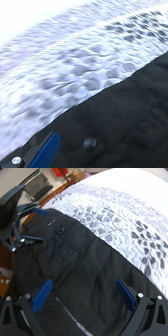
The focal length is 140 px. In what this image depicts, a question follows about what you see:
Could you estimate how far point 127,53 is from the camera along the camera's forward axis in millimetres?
268

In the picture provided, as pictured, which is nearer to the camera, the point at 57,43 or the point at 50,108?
the point at 50,108

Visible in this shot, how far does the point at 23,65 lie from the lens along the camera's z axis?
11.64 inches

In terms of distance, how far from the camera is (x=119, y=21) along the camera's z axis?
329 mm

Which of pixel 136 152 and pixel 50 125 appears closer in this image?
pixel 136 152

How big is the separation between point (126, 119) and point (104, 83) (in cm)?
8.4

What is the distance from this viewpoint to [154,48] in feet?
0.874

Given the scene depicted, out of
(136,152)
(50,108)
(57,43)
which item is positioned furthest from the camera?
(57,43)

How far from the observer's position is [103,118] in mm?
181

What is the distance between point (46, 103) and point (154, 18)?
0.351 m

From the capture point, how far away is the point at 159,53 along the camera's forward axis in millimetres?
258

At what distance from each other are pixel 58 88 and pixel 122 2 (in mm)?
344

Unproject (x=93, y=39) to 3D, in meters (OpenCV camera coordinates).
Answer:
(0.019, -0.101, 0.300)

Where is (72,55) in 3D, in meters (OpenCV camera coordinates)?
(-0.025, -0.059, 0.283)

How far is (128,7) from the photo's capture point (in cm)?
36.5

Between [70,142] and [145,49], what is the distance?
9.24 inches

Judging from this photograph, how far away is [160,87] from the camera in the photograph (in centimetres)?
19.0

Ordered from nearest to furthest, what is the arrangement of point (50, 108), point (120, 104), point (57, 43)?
point (120, 104) < point (50, 108) < point (57, 43)

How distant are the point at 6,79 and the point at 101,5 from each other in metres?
0.340

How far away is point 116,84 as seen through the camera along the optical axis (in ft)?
0.701

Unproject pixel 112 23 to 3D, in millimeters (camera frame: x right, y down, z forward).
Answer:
(67, -156, 325)

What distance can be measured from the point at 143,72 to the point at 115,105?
8.2 cm

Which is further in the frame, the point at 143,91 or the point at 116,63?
the point at 116,63
